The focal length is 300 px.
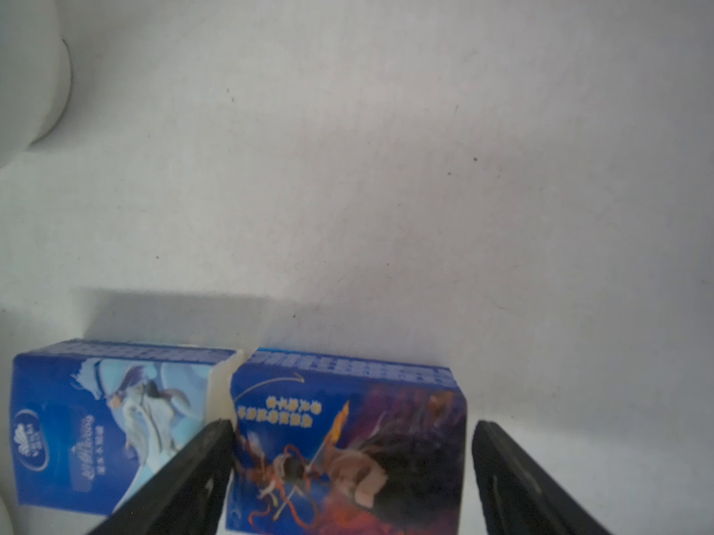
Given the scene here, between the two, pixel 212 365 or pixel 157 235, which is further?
pixel 157 235

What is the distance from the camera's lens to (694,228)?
0.10 meters

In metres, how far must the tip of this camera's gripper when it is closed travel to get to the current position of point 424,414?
0.02

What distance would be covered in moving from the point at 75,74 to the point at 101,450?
0.13 meters

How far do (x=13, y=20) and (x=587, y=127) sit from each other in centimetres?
17.3

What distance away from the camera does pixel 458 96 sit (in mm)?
106

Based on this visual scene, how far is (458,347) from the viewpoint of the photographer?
0.367ft

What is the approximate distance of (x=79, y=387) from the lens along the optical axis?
0.314 feet

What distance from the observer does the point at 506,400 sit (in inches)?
4.39

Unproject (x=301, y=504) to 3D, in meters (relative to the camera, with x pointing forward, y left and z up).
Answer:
(0.091, 0.017, -0.068)

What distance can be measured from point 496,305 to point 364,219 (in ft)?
0.19

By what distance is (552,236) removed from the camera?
107 millimetres

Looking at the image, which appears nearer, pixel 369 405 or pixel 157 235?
pixel 369 405

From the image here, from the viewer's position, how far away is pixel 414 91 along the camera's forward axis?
107mm

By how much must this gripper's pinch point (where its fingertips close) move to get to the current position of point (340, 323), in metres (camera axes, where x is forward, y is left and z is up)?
(0.020, 0.006, 0.031)

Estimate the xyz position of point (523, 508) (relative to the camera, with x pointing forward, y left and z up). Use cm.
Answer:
(7.4, -4.1, -5.5)

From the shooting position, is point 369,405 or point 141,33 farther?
point 141,33

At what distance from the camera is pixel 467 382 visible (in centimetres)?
11.2

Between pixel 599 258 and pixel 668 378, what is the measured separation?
0.05 m

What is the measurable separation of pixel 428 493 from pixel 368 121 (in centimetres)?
11.4

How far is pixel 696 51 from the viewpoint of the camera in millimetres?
100

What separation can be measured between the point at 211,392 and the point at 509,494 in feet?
0.29

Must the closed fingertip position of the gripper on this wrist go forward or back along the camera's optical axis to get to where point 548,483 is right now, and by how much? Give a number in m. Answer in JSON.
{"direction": "back", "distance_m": 0.024}

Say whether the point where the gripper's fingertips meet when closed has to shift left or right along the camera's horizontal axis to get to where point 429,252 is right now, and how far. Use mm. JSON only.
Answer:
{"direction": "right", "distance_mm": 27}

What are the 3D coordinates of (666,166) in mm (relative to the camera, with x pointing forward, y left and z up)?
(102, -105, 32)
